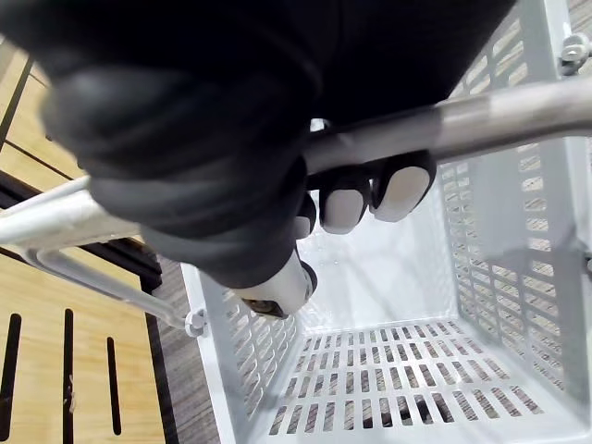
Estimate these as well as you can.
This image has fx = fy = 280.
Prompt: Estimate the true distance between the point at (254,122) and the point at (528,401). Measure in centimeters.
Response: 28.3 centimeters

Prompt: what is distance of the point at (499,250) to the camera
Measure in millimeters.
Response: 241 millimeters, roughly.

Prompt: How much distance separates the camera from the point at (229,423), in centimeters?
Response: Estimated at 22.4 centimeters.

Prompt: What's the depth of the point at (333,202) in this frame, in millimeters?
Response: About 99 millimeters from the camera.

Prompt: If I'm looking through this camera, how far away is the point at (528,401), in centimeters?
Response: It's roughly 20.6 centimeters from the lens.

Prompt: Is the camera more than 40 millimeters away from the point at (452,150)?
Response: Yes.

